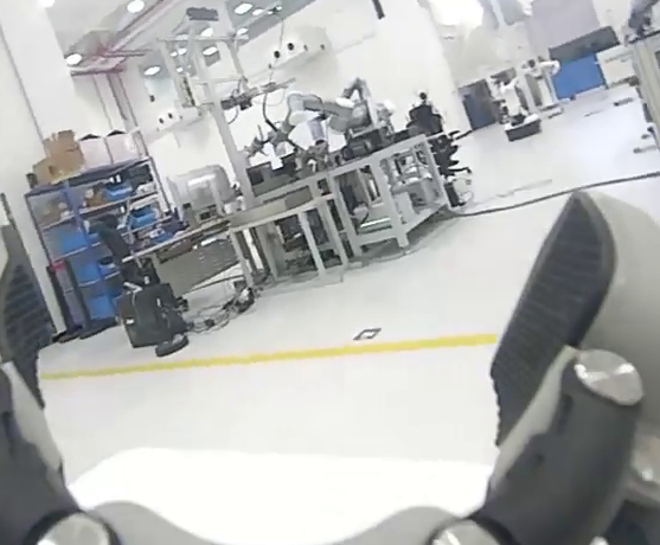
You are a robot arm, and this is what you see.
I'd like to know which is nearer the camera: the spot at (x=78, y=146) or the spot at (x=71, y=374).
The spot at (x=71, y=374)
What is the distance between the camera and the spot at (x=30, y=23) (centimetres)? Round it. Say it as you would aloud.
Five hundred thirty-one centimetres
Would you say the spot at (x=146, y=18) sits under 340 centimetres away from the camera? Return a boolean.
False
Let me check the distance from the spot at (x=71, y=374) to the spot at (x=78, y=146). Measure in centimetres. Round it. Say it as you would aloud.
Two hundred forty-eight centimetres
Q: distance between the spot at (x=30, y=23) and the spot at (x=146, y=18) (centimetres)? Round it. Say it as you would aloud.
Three hundred fifty-nine centimetres
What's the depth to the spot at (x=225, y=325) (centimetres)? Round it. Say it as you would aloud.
Four hundred eight centimetres
